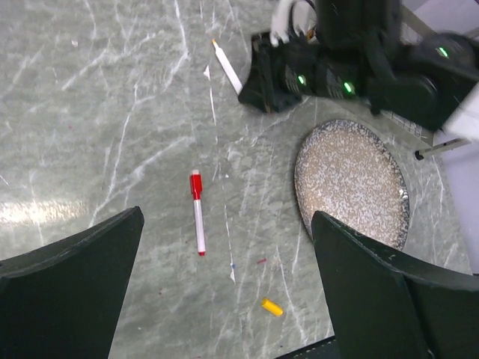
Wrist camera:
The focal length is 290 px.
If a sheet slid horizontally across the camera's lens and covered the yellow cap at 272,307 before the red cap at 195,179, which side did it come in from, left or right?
right
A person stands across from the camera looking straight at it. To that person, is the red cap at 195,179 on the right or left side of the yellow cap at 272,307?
right
